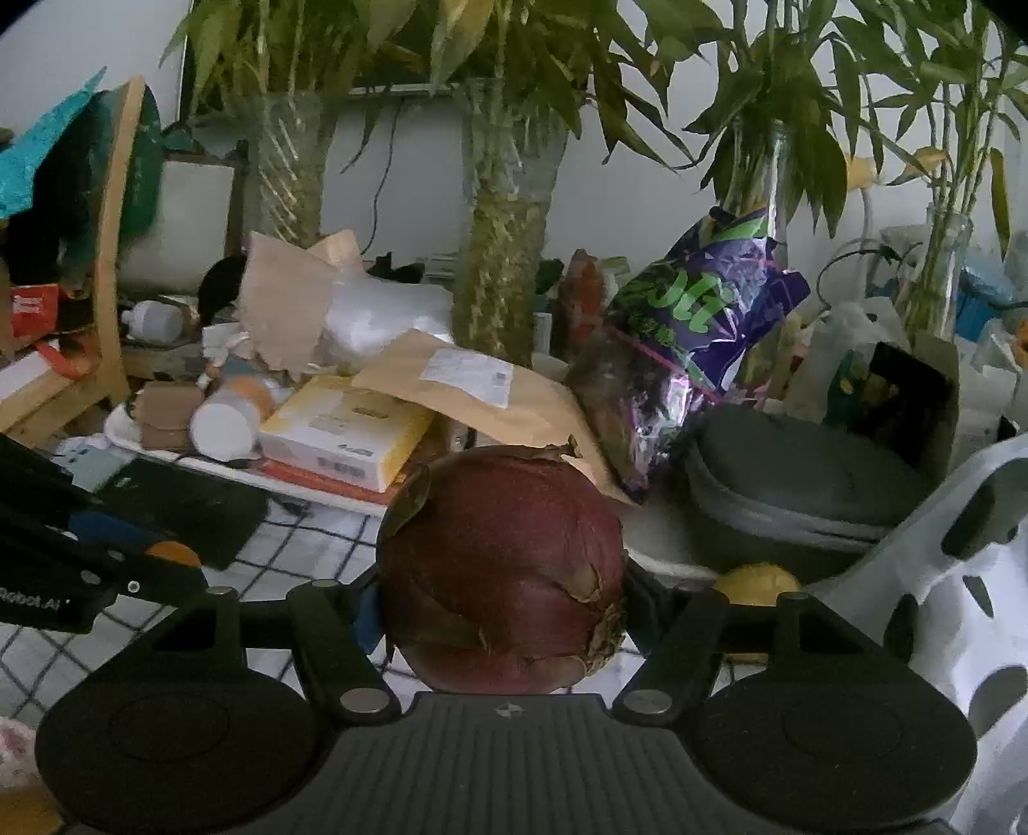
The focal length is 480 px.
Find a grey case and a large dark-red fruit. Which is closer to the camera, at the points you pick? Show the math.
Grey case: pixel (797, 482), depth ≈ 25.5 cm
Large dark-red fruit: pixel (505, 572), depth ≈ 9.7 cm
Compare the depths: 9.7 < 25.5
Closer: large dark-red fruit
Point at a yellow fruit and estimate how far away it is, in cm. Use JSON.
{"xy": [759, 579], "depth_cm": 22.8}
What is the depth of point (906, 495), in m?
0.248
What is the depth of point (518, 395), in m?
0.329
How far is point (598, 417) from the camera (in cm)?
34.0
